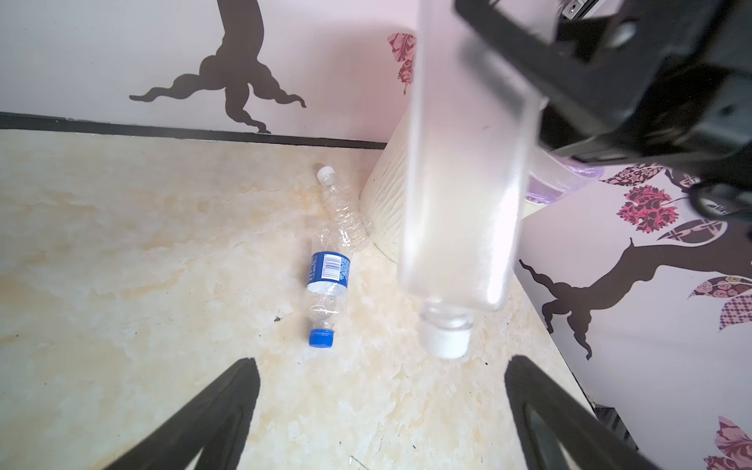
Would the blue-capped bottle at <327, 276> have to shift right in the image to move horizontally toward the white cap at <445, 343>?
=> yes
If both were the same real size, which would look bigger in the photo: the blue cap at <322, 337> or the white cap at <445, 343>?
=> the white cap
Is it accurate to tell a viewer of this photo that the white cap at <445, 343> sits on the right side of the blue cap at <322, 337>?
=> yes
